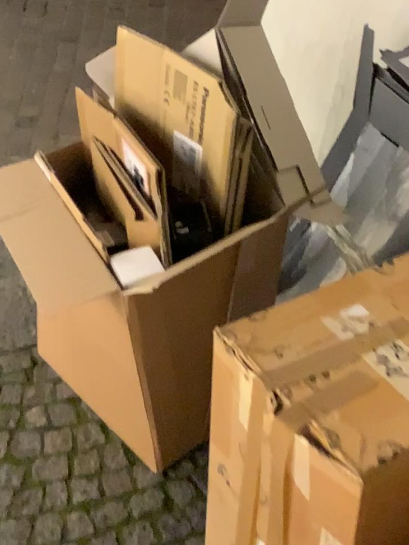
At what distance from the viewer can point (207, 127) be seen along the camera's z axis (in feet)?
4.91

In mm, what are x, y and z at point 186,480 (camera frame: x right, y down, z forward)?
(-32, 385, 1695)

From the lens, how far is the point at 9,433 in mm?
1790

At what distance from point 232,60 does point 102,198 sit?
36 cm

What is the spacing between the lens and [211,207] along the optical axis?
4.89 feet

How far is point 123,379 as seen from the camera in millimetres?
1599

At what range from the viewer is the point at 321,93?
233 cm

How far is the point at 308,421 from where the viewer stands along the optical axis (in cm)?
114

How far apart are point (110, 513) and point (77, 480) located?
10cm

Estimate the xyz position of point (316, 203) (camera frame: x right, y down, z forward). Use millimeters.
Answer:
(202, -125, 1602)

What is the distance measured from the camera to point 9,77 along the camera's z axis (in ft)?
12.9

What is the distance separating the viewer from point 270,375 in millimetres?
1188

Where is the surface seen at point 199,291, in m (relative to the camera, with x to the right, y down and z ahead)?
(-0.01, 0.03, 1.50)

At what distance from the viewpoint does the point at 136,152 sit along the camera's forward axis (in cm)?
168
